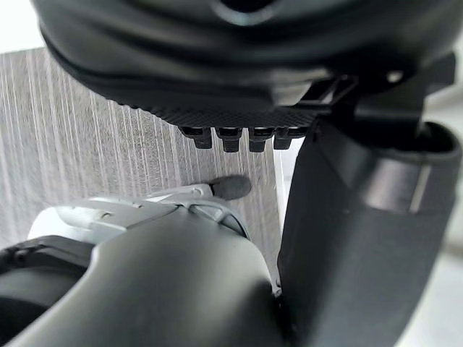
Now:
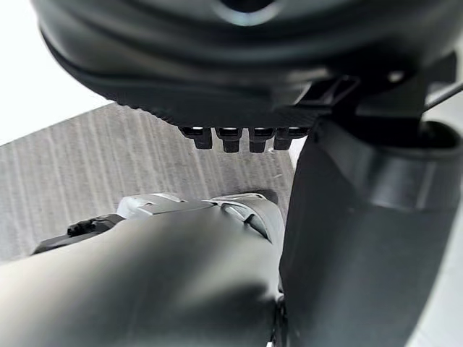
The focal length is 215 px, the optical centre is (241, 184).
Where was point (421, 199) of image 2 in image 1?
on the gripper
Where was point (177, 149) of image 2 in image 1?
[151, 116]
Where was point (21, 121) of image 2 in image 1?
out of view
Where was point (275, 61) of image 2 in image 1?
on the gripper
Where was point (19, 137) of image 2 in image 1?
out of view
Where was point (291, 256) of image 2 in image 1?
on the gripper
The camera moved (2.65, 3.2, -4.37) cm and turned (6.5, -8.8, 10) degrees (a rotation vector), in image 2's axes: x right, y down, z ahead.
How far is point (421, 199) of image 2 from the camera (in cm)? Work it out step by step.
Same point in image 1: it moves with the camera, so can't triangulate
Depth by eye ≈ 3.8 cm
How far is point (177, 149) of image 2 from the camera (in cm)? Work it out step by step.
Same point in image 1: (151, 116)
Lens distortion: small
Without the rotation = (151, 116) rotated by (-6.5, 8.8, -10) degrees = (182, 157)
Disparity in y = 157 − 149 = 8 px, too small to triangulate
Depth by eye ≈ 65.7 cm
